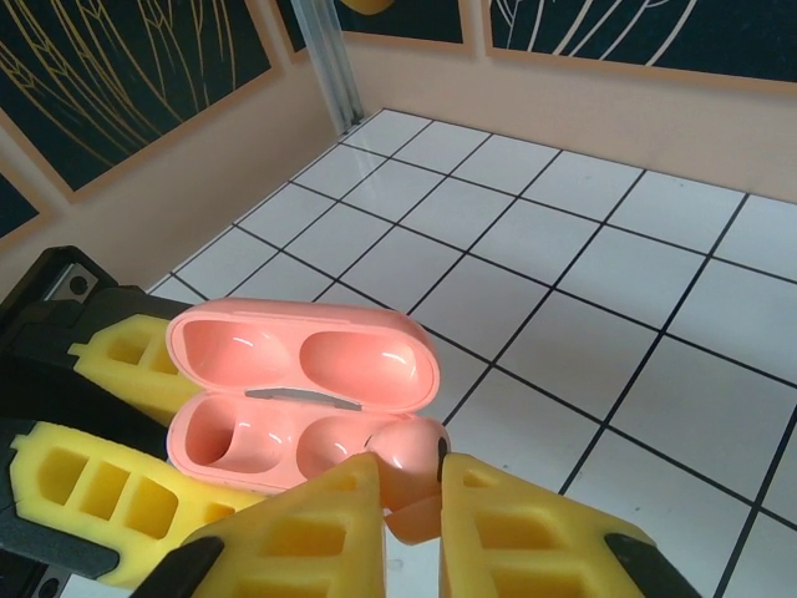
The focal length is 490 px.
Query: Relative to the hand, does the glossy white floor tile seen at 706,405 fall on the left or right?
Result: right
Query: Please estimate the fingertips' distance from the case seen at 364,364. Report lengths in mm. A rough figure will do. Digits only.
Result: 26
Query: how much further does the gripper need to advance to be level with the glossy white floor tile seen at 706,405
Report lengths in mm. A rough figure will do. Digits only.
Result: 218
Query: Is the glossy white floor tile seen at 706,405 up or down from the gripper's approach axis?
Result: down
